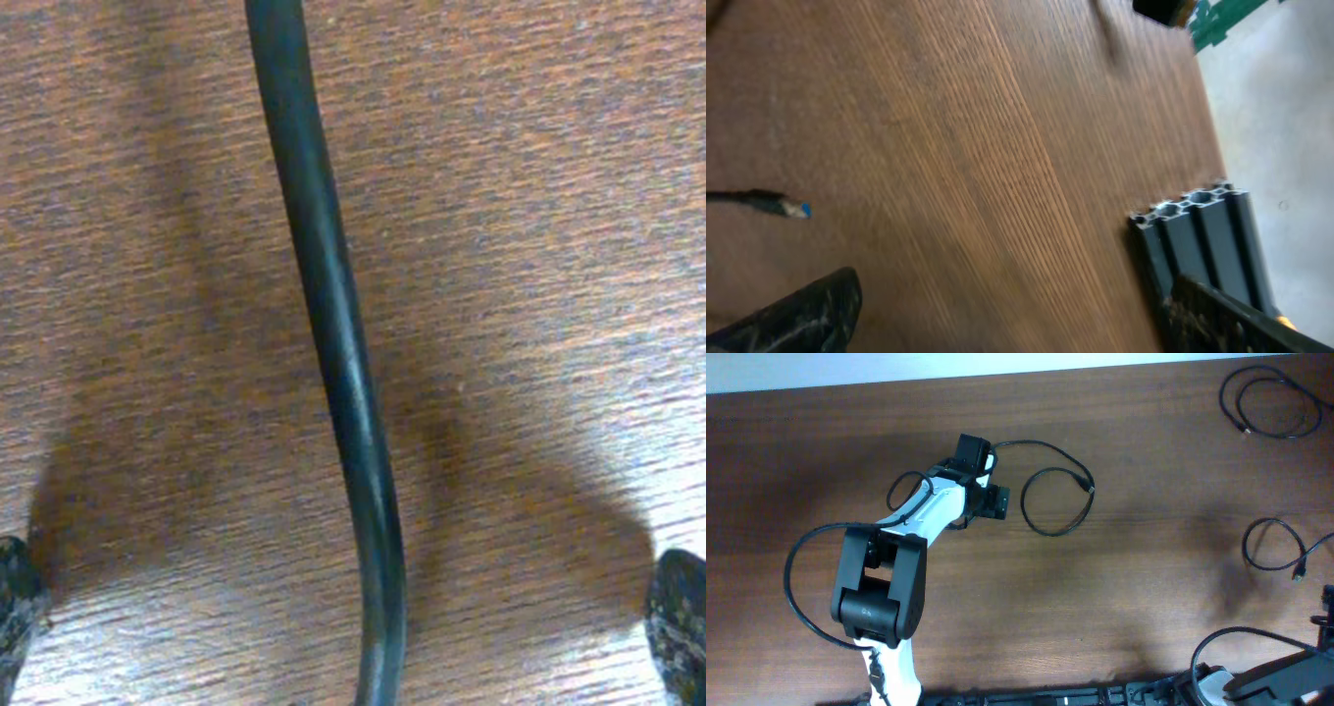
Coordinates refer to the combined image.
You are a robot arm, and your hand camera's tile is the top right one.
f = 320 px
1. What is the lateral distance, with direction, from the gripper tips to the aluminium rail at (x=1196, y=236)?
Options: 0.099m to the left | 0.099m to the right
0.099m to the right
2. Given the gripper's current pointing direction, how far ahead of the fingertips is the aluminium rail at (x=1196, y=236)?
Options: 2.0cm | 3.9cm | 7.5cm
7.5cm
